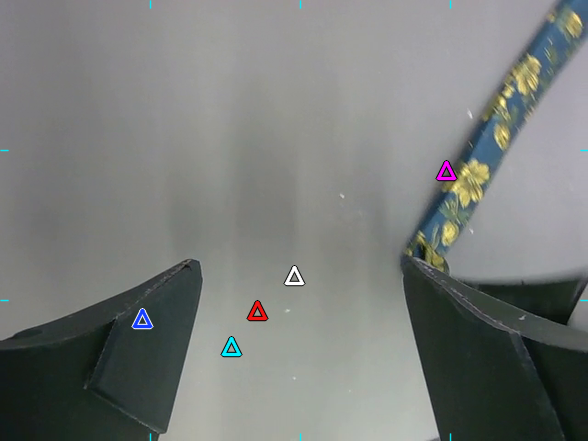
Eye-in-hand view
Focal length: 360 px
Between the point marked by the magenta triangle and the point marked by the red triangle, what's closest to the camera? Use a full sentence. Of the point marked by the magenta triangle and the point marked by the red triangle, the lower depth value goes to the point marked by the red triangle.
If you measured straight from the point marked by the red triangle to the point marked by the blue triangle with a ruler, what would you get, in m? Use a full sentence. From the point marked by the red triangle to the point marked by the blue triangle it is 0.158m.
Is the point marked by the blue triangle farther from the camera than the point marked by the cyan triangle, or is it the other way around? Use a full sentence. Comparing the point marked by the cyan triangle and the point marked by the blue triangle, the more distant object is the point marked by the cyan triangle.
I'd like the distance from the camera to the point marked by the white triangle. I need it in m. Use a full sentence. The scene depth at the point marked by the white triangle is 0.260m.
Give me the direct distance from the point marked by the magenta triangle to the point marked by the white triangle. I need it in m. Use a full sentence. A straight line from the point marked by the magenta triangle to the point marked by the white triangle would be 0.168m long.
